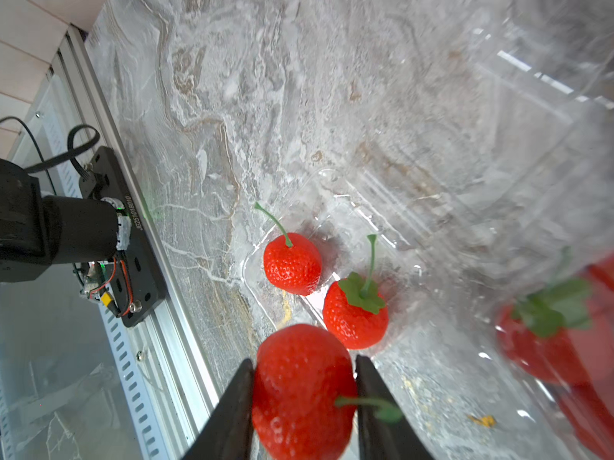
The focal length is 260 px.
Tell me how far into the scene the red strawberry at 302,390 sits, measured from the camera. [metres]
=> 0.073 m
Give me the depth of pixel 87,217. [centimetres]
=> 24.0 cm
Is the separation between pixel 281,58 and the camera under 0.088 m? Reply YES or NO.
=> NO
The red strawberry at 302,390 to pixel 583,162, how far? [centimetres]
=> 16.6 cm
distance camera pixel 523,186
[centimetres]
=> 13.7 cm
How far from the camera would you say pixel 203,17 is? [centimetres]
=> 24.8 cm
